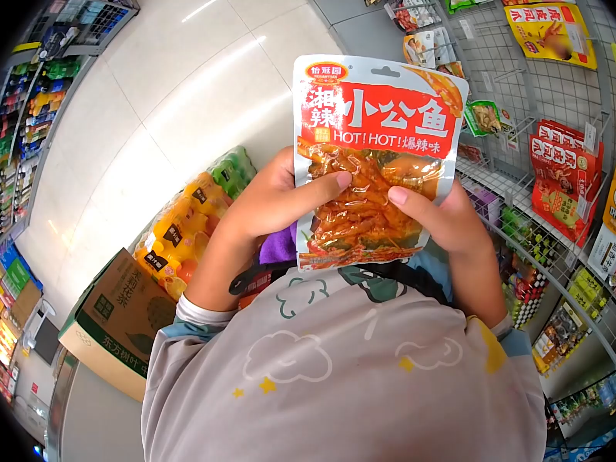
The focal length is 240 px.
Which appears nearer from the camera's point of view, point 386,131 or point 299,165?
point 386,131

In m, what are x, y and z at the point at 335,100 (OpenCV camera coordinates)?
(0.020, -0.105, 0.169)

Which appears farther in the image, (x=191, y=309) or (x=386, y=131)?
(x=191, y=309)

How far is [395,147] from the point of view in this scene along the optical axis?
187 mm

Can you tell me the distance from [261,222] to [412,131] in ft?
0.51

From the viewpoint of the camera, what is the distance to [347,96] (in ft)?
0.54

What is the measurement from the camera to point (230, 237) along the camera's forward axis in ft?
0.76

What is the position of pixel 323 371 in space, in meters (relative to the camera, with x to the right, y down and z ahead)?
(0.012, 0.128, 0.188)

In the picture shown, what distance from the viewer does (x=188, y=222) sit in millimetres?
567

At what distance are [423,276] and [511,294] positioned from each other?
130.7 centimetres

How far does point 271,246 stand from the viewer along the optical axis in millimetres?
249

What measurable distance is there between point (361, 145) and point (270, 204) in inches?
3.65

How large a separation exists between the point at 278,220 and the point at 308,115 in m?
0.09

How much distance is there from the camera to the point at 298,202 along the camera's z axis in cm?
19.0

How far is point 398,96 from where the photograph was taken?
0.16 m

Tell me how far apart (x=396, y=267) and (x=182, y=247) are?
19.08 inches

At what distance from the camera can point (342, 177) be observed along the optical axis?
196 millimetres

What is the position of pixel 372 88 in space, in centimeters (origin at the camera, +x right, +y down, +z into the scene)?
(4.9, -11.4, 15.8)

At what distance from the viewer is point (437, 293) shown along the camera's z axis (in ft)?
0.88

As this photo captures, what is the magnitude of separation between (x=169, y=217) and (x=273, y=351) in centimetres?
47.0

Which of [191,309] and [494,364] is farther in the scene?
[191,309]
